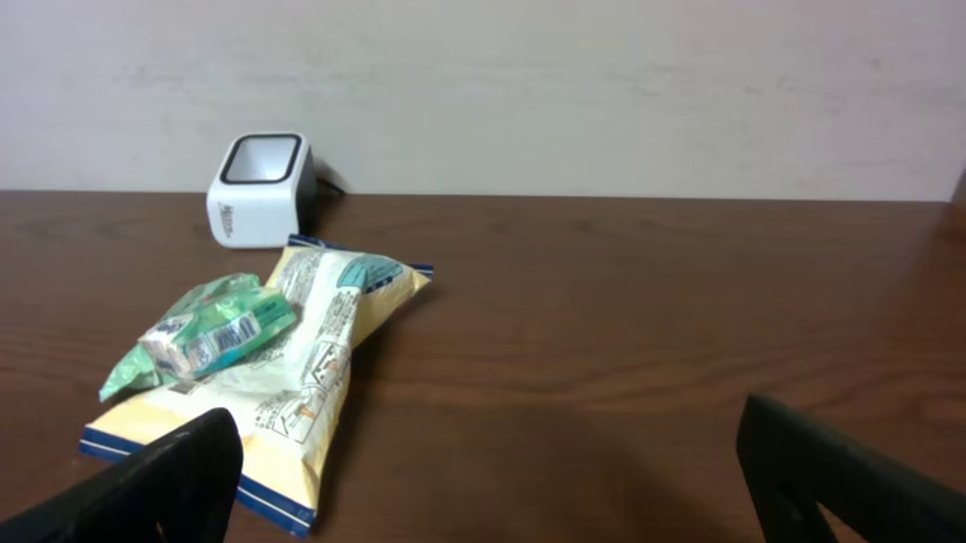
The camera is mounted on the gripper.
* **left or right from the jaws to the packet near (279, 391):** Left.
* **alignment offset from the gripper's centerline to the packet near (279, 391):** Left by 11.1 centimeters / down by 10.2 centimeters.
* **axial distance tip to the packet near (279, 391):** 14.5 centimeters.
